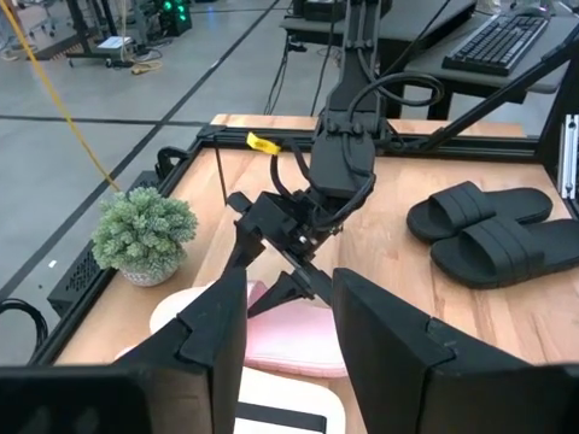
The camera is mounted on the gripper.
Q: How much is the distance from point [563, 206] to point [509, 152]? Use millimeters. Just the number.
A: 154
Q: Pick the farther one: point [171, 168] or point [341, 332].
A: point [171, 168]
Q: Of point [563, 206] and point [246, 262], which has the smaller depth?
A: point [246, 262]
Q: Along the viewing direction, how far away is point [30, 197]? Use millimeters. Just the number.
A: 2311
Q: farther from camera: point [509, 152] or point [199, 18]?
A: point [199, 18]
